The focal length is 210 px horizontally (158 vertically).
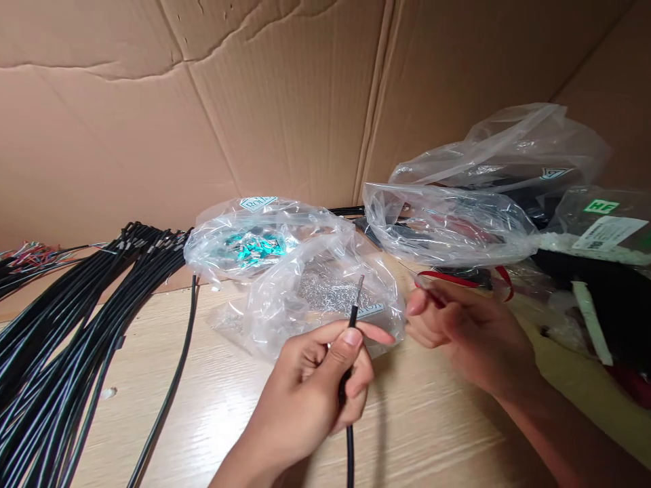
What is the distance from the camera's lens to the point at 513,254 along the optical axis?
0.948 ft

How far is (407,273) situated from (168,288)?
16.03 inches

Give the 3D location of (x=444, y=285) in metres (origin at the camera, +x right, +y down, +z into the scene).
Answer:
(0.097, 0.045, 0.174)

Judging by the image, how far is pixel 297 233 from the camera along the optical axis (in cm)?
45.6

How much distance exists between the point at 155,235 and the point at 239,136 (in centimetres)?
28.9

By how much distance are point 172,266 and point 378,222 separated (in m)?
0.37

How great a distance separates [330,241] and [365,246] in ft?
0.69

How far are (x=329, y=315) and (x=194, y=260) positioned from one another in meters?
0.21

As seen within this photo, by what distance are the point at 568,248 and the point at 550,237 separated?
0.107 feet

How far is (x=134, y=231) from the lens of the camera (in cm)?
38.3

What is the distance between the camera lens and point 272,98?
0.29 m

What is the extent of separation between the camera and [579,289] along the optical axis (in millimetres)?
303

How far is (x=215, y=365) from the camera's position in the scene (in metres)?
0.27

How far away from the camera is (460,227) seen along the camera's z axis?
41.3 cm

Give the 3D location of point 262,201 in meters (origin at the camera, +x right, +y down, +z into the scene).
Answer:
(-0.107, -0.097, 0.363)

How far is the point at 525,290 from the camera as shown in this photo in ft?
1.17

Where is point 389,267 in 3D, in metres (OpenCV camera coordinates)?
(0.118, 0.056, 0.393)

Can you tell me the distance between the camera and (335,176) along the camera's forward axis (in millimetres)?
432
